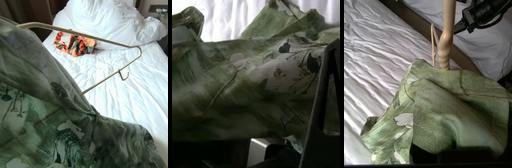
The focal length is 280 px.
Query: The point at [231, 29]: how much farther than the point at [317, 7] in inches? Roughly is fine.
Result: 8 inches
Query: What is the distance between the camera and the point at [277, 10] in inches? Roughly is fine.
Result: 19 inches
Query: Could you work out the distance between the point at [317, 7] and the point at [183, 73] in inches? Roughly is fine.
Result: 9 inches
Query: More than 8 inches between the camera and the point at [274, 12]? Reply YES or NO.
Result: YES
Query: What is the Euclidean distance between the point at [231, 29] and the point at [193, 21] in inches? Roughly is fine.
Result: 10 inches
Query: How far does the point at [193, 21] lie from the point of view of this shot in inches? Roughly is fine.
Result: 15 inches
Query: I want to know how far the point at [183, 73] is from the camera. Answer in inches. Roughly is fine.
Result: 14 inches
